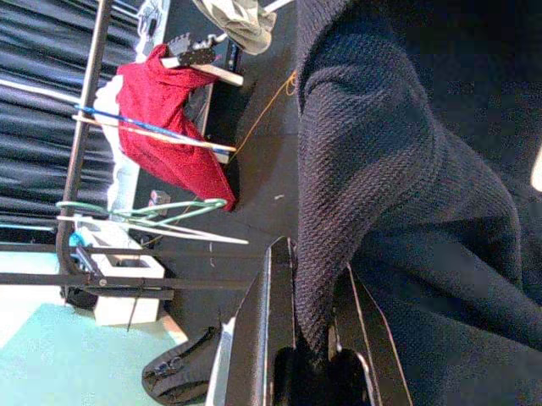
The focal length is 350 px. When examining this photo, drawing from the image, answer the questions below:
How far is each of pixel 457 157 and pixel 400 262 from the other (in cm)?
3.4

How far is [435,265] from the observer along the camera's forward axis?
0.339 feet

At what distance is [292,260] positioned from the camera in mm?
81

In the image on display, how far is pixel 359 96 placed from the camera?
0.230 ft

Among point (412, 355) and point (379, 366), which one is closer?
point (379, 366)

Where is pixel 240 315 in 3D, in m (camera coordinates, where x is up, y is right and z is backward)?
(-0.023, -0.007, -0.071)

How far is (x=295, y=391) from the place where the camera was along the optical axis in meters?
0.067

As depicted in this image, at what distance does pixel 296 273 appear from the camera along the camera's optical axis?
7.9 cm

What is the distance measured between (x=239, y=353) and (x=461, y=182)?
0.232 ft

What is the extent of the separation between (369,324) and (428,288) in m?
0.050

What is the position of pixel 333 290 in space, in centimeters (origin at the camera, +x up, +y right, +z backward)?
(-1.8, 1.2, -6.9)

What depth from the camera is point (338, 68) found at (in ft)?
0.233

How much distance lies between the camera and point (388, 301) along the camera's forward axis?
9.7 centimetres

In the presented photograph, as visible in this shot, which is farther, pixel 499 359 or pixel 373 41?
pixel 499 359

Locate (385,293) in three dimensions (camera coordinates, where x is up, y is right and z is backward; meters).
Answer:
(-0.027, 0.033, -0.101)

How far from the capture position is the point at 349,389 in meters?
0.068

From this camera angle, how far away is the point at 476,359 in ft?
0.322

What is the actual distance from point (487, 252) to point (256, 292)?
0.327 feet

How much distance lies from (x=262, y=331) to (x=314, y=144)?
0.124 feet
